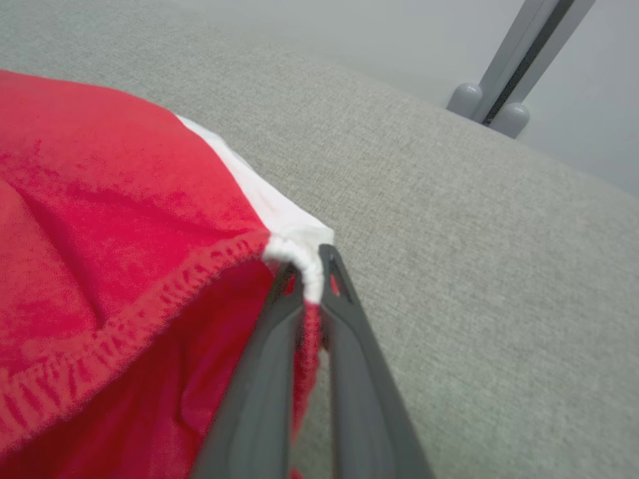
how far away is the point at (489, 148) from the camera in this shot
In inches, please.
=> The point at (489, 148) sits about 8.3 in away.
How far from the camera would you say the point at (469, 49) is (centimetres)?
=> Roughly 42.1 cm.
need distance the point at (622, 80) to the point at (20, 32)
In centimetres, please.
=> I'd say 59.0 cm.
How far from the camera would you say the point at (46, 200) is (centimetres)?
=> 11.4 cm.
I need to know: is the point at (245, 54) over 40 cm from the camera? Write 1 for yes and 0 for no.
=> 0
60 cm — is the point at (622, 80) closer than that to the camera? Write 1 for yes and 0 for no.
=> 1
